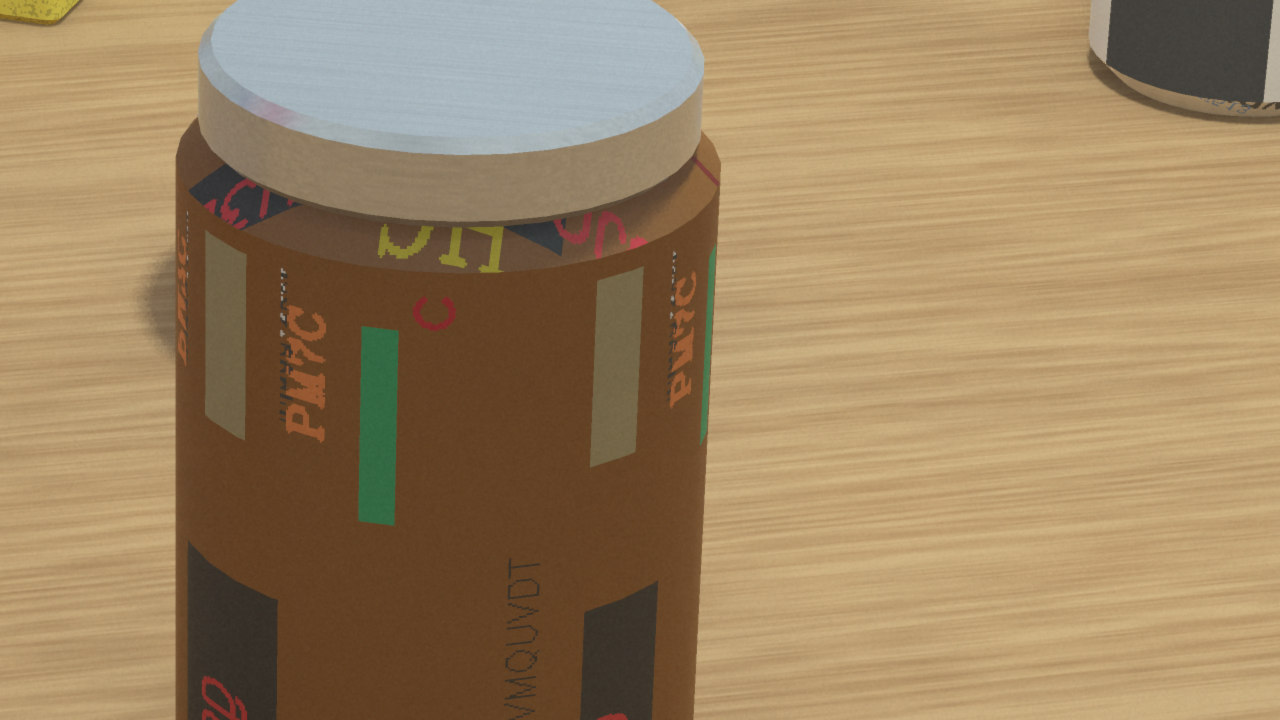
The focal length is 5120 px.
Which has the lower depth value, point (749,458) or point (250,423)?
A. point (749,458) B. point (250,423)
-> B
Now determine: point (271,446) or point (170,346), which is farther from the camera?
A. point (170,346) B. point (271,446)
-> A
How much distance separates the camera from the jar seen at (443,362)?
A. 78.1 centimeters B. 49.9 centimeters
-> A
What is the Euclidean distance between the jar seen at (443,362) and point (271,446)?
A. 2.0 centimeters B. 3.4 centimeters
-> B
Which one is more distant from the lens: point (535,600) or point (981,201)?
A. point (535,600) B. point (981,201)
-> B
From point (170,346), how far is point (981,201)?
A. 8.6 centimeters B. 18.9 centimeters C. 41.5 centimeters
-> B
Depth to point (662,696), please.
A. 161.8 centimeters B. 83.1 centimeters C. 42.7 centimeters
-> B
